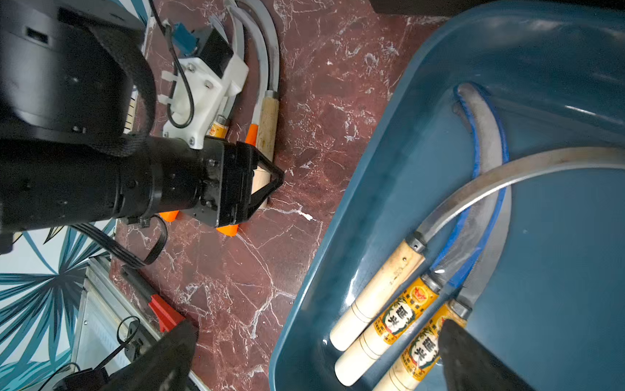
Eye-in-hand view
The point at (84, 92) is at a depth of 4.3 in.
In the depth comparison of the point at (461, 340) and the point at (187, 140), the closer one is the point at (461, 340).
The range from the camera to the point at (409, 182) is 9.2 in.
The point at (233, 361) lies at roughly 14.1 in from the camera.
In camera coordinates, the point at (249, 196) has a depth of 8.5 in.
